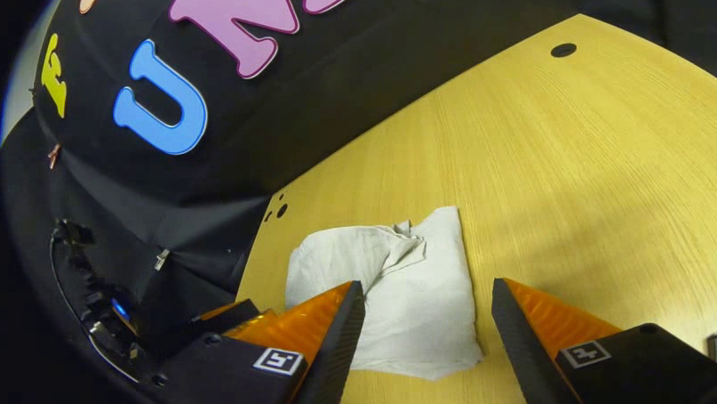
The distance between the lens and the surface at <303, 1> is 42.6 cm.
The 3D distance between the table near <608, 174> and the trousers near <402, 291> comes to 29.7 cm.
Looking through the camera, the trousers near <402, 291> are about 34.8 cm away.
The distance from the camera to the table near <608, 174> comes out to 22.5 cm.
